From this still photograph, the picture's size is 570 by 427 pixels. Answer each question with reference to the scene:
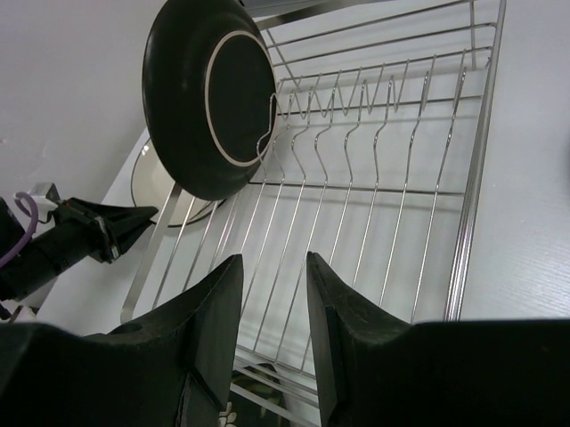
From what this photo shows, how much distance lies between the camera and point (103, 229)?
464 millimetres

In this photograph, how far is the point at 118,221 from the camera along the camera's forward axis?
1.594 feet

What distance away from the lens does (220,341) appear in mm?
96

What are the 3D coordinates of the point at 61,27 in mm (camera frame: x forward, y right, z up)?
(599, -387, 326)

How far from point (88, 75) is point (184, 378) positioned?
74.0 cm

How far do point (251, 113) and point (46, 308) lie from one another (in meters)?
0.561

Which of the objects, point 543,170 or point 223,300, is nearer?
point 223,300

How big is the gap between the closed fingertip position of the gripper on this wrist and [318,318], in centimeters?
6.4

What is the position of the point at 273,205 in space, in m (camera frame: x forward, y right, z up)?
(0.454, -0.016, 0.013)

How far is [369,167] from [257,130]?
135mm

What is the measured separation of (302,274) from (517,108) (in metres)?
0.274

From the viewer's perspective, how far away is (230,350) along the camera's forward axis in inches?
4.39

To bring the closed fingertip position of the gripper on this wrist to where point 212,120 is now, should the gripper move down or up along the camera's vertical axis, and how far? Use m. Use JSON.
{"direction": "up", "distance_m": 0.111}

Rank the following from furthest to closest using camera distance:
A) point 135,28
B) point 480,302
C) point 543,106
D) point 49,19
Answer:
1. point 135,28
2. point 49,19
3. point 543,106
4. point 480,302

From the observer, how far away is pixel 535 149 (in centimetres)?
31.9

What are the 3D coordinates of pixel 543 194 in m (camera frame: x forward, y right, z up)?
(0.302, 0.223, 0.019)

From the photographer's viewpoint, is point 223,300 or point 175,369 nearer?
point 175,369

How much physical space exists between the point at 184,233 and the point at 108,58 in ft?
1.317

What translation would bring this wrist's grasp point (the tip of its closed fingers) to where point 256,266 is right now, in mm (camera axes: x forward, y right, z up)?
(277, -32, -42)

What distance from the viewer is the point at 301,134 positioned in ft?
1.569

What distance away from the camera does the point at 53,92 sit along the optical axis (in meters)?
0.616

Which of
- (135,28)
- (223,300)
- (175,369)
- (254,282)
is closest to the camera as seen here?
(175,369)

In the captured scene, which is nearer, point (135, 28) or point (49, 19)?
point (49, 19)

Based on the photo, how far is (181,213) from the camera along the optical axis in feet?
1.792

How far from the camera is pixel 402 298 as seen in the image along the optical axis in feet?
1.081

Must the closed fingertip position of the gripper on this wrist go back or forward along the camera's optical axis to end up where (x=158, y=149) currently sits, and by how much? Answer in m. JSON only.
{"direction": "forward", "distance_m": 0.163}

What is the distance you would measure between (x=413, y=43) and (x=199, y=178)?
1.053 feet
